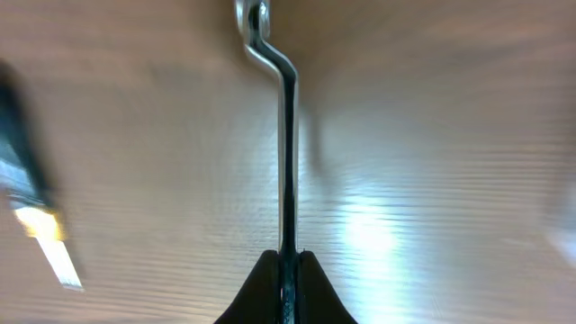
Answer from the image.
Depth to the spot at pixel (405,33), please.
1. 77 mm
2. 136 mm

2.

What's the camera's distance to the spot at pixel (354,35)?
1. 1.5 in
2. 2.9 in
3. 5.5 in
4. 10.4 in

3.

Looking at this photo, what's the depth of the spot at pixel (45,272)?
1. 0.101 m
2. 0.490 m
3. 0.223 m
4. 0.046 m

3.

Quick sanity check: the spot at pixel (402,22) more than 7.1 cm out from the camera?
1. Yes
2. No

1.

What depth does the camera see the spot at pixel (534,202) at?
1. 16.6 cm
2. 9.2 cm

1.

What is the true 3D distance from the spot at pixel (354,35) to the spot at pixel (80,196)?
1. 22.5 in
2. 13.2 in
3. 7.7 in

3.

